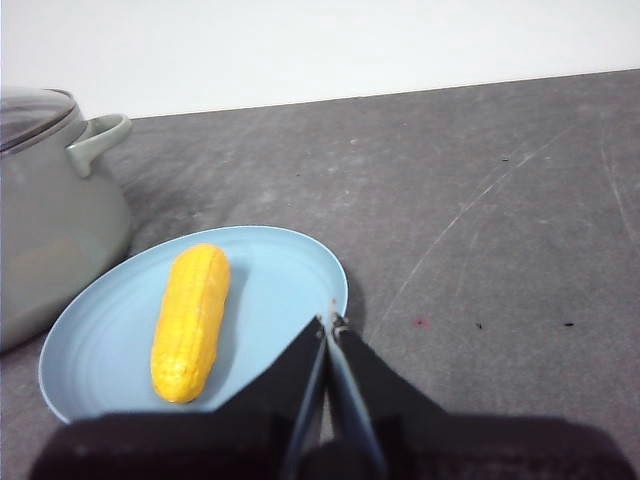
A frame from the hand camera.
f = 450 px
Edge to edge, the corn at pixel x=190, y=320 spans 3.8 centimetres.
